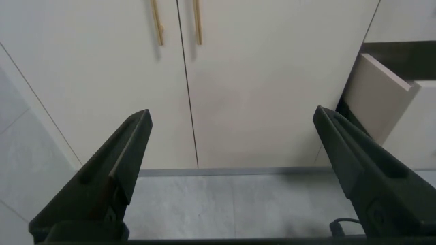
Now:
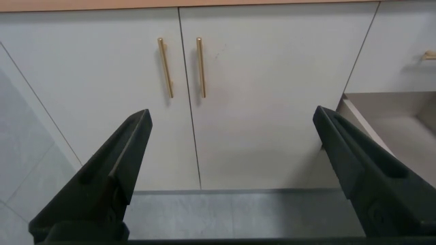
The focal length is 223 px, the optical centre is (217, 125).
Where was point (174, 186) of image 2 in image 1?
[168, 164]
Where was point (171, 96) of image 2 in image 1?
[161, 44]
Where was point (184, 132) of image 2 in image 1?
[178, 94]
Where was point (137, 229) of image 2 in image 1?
[128, 212]
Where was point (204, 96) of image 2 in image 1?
[199, 44]
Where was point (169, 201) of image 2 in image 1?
[163, 183]
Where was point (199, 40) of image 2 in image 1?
out of view
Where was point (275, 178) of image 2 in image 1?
[280, 154]
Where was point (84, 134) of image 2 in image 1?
[65, 97]
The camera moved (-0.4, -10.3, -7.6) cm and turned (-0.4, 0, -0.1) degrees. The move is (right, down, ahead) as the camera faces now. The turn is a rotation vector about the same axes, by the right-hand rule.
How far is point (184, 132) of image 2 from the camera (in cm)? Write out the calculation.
In image 1: (178, 94)
Lens distortion: small
With the camera's turn undone = (178, 94) rotated by (0.4, 0, 0.1) degrees = (178, 92)
Shift in y = 92 − 132 = -40 px
Pixels from centre = 92 − 125 = -33 px
Depth = (focal length × move down − pixels from centre × move ahead) ÷ shift = (223 × (-10.3) − (-33) × (-7.6)) ÷ (-40) = (-2296.9 − 250.8) ÷ (-40) = -2547.7 ÷ (-40) = 63.7 cm
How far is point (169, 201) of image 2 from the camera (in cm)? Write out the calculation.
In image 1: (163, 183)
Lens distortion: small
With the camera's turn undone = (163, 183) rotated by (0.4, 0, 0.1) degrees = (163, 181)
Shift in y = 181 − 201 = -20 px
Pixels from centre = 181 − 125 = 56 px
Depth = (focal length × move down − pixels from centre × move ahead) ÷ shift = (223 × (-10.3) − 56 × (-7.6)) ÷ (-20) = (-2296.9 − (-425.6)) ÷ (-20) = -1871.3 ÷ (-20) = 93.6 cm
